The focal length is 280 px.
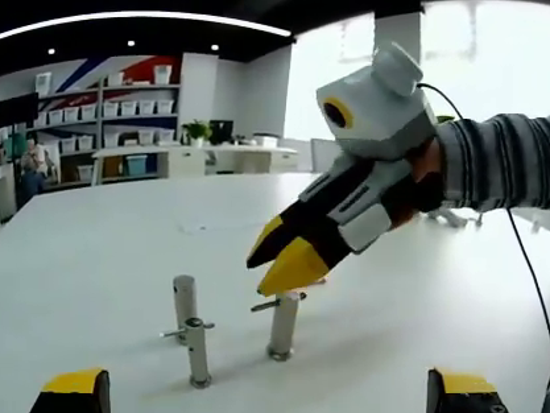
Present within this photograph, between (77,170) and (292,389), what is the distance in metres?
5.377

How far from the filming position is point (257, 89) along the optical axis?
17.747ft

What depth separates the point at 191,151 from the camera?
110.83 inches

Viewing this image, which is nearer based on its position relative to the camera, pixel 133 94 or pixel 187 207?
pixel 187 207

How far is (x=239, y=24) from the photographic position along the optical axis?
367.0cm

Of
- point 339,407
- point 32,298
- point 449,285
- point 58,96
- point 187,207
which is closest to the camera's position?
point 339,407

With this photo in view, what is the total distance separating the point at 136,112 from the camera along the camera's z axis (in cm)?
453.8

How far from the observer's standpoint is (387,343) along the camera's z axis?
0.245 m

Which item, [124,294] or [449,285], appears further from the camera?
[449,285]

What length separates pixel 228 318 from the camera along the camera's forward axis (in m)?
0.269

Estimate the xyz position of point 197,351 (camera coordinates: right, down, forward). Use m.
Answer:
(-0.054, 0.100, 0.170)

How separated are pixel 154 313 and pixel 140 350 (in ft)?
0.189

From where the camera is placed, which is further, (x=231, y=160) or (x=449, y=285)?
(x=231, y=160)

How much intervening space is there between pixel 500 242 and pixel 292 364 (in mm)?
854

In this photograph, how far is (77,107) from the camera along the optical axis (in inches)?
154.47

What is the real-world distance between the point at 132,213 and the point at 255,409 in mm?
546

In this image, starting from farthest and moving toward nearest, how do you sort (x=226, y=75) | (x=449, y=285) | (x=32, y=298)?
1. (x=226, y=75)
2. (x=449, y=285)
3. (x=32, y=298)

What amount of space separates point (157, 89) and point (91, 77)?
4.790 ft

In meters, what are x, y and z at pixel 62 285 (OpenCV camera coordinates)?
(-0.281, 0.092, 0.280)

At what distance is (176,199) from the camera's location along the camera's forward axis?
0.716 m

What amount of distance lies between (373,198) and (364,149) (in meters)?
0.047

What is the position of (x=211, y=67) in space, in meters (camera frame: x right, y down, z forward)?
(-1.281, -2.992, 5.332)

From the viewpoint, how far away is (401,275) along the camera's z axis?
40.2 centimetres
